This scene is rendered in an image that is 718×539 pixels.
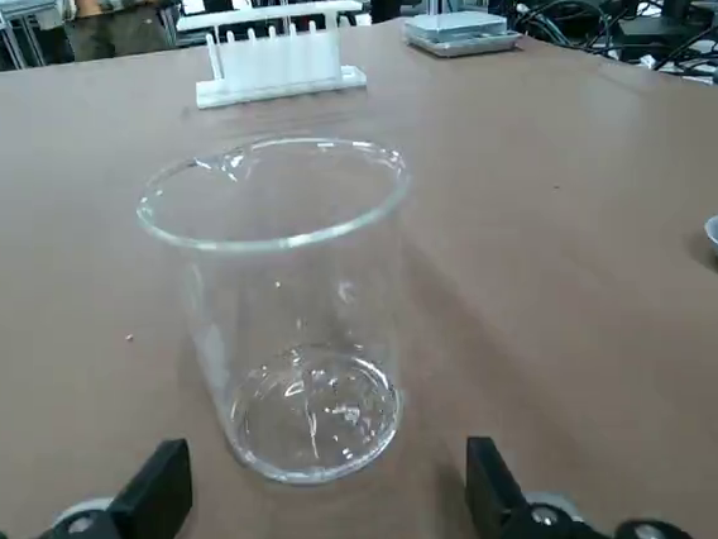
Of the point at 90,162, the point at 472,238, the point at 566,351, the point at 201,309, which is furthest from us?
the point at 90,162

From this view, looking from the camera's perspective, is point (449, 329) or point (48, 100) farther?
point (48, 100)

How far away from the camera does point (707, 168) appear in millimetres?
354

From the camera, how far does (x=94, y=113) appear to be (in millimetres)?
633

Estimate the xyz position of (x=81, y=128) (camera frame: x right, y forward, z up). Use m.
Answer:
(-0.330, 0.579, 0.168)

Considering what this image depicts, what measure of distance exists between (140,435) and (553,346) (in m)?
0.175

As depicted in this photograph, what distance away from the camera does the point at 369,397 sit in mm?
188

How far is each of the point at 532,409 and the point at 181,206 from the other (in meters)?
0.151

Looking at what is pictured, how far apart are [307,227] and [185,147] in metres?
0.333

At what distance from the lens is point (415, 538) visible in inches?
5.86

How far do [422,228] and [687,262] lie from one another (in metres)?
0.146

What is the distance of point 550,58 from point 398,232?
0.536 metres

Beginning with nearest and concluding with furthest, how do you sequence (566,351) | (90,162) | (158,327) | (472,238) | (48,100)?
(566,351), (158,327), (472,238), (90,162), (48,100)

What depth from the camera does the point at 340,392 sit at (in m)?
0.184

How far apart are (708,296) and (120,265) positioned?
0.323 meters

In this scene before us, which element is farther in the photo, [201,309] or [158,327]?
[158,327]

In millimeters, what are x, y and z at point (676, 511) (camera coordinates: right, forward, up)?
(98, 149, -75)

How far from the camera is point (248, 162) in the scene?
0.199 m

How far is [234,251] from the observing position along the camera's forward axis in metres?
0.148

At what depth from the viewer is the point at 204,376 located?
0.704 feet

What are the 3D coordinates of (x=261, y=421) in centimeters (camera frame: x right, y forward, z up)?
(-3.6, 17.8, -5.5)

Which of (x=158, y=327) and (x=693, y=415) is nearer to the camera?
(x=693, y=415)

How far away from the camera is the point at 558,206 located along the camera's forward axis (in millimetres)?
322
